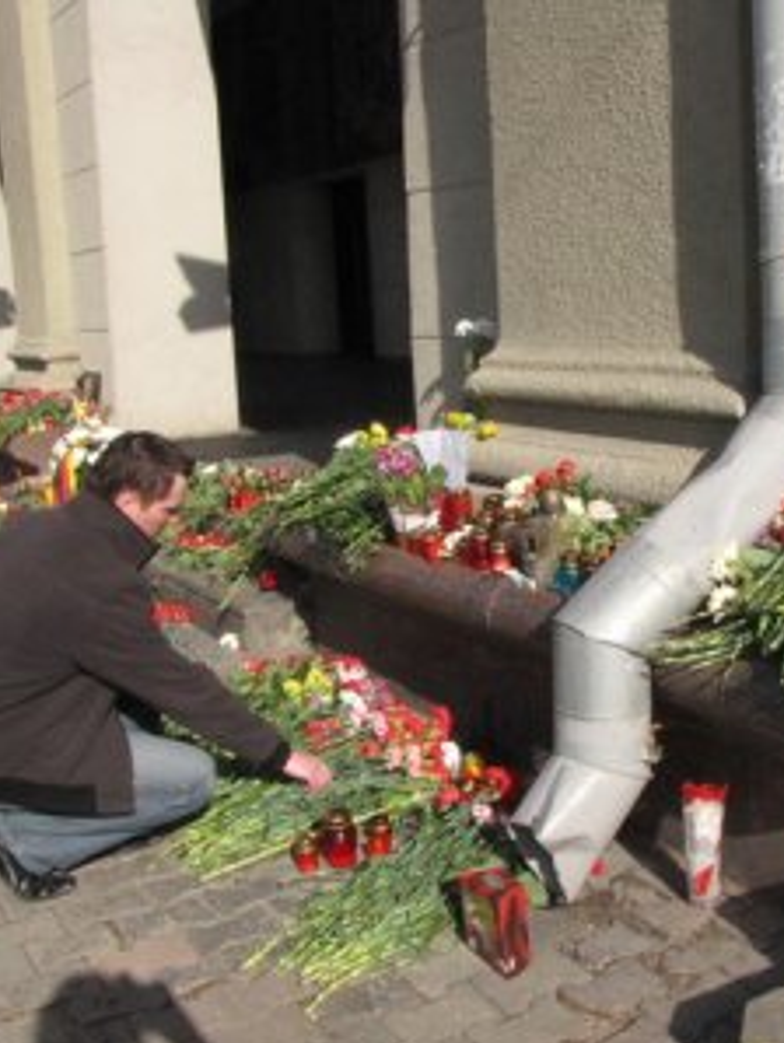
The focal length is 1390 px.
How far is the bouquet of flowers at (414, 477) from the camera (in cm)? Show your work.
Endpoints: (407, 436), (407, 532)
Physical size ~ 35.3 cm
Size in pixels = 532 - 436 = 96 px
Depth = focal length * physical size / size in pixels = 1390 * 35.3 / 96 = 511.1 cm
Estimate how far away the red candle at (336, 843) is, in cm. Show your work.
Endpoints: (337, 809), (339, 869)
Physical size ~ 17.3 cm
Size in pixels = sqrt((339 - 337)**2 + (869 - 809)**2) = 60 px
Depth = focal length * physical size / size in pixels = 1390 * 17.3 / 60 = 400.8 cm
